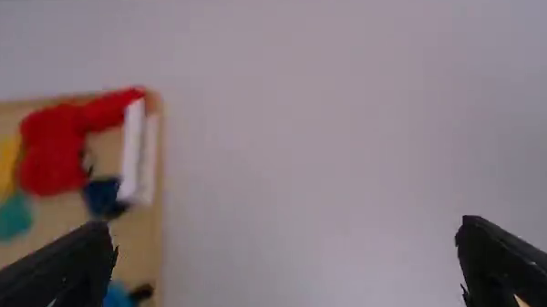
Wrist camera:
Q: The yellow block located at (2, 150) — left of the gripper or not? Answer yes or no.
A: Yes
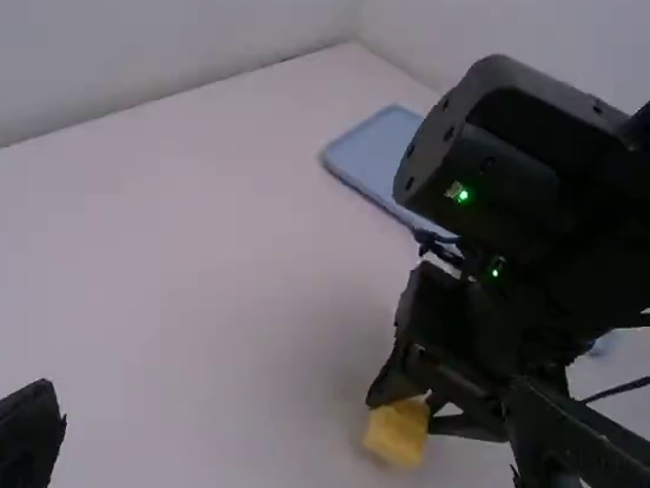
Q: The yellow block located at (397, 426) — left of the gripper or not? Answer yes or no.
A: No
